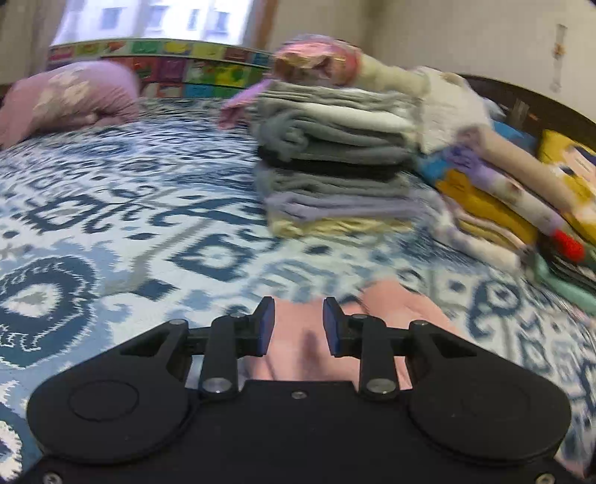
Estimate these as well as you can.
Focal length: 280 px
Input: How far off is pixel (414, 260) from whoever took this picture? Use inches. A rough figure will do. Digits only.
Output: 15
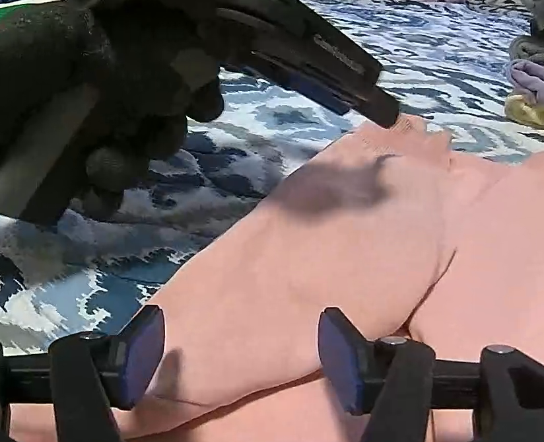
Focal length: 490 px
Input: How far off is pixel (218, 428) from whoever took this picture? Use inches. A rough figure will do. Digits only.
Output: 6
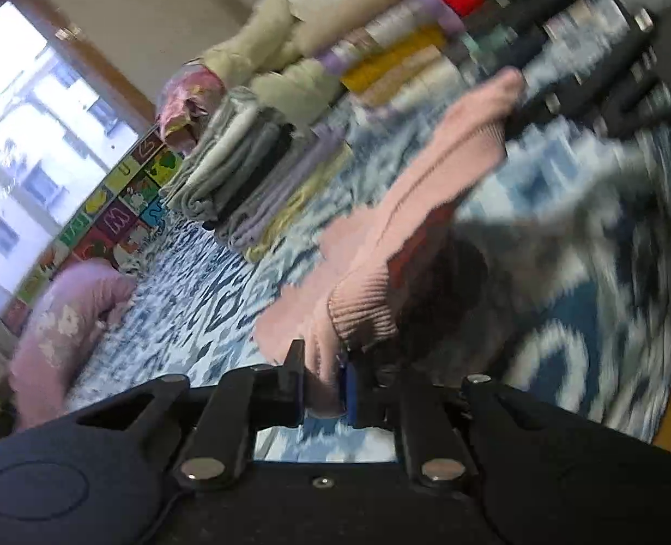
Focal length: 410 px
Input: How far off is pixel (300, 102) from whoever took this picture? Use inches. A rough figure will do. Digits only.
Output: 41
